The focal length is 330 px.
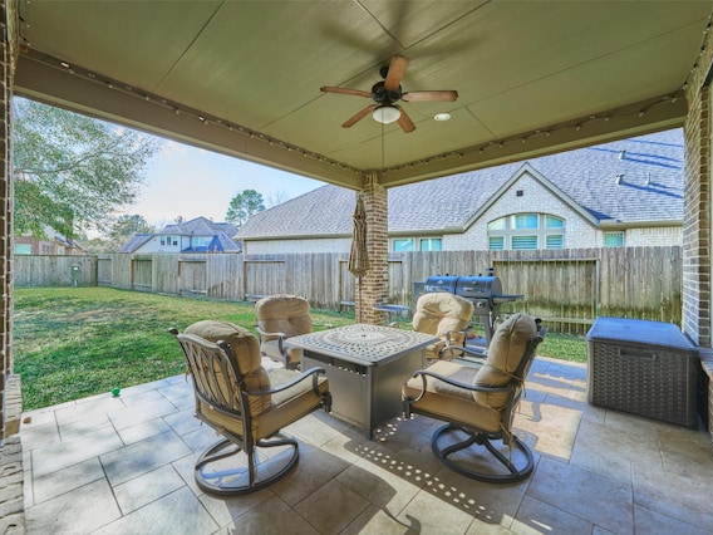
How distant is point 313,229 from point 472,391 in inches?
430

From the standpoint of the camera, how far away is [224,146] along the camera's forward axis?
412 cm

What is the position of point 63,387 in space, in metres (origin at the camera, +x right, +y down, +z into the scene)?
(-3.34, 1.36, 3.76)

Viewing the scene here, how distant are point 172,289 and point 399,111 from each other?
1130cm

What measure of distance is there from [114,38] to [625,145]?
12.6 metres

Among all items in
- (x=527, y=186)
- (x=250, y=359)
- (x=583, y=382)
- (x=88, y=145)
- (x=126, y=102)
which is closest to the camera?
(x=250, y=359)

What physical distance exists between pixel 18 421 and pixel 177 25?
2.75m

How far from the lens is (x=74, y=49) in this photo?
2.69m

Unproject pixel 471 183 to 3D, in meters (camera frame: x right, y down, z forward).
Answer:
(3.95, -2.87, 11.24)

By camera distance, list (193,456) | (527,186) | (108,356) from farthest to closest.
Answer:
(527,186) > (108,356) > (193,456)

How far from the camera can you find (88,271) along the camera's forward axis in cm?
1369

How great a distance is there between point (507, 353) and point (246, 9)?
2.93 meters

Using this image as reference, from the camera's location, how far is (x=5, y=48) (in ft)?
6.63

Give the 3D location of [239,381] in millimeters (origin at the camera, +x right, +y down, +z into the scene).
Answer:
(-700, 678, 1964)

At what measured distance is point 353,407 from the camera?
281cm

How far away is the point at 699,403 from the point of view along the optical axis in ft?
9.51

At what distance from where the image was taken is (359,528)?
1830 millimetres

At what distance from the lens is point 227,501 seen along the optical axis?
6.64 feet

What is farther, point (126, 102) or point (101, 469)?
point (126, 102)

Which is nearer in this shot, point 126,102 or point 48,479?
point 48,479

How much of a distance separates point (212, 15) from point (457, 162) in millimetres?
3790

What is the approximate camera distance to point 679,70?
2.99 metres

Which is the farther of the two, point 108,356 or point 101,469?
point 108,356
